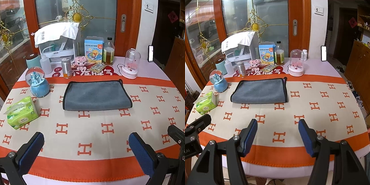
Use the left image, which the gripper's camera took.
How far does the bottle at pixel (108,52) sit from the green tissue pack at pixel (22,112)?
Somewhere around 58.9 cm.
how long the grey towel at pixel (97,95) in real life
I'd say 29.4 cm.
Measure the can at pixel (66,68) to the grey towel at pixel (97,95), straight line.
I get 22.8 cm.
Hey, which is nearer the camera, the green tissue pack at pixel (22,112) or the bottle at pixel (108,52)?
Going with the green tissue pack.
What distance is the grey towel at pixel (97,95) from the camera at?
Roughly 45.7 cm.
